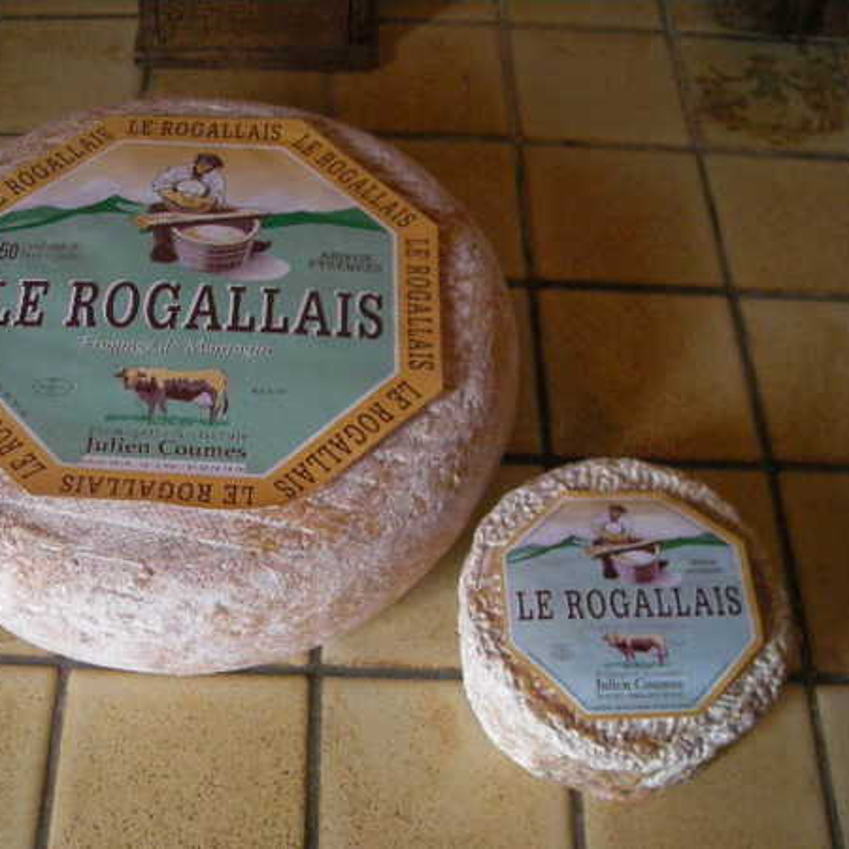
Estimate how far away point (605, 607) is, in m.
0.455
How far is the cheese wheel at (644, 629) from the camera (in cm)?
48.1
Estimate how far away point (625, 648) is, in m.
0.455
